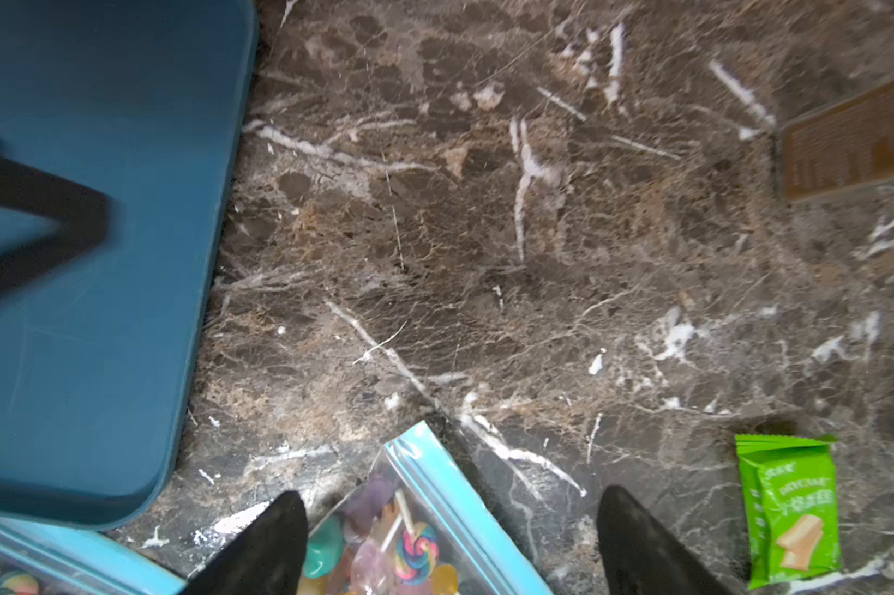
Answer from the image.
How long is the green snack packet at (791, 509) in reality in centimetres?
About 7.4 centimetres.
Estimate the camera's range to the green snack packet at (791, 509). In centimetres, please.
Close to 19.2 centimetres.
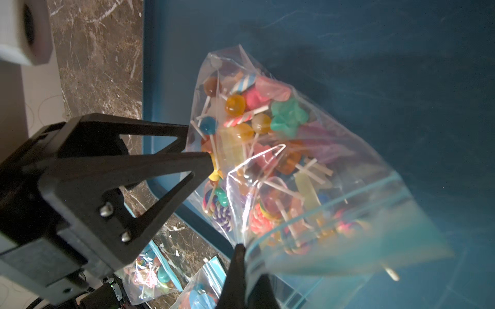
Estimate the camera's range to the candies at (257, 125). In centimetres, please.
Close to 10.6 centimetres.
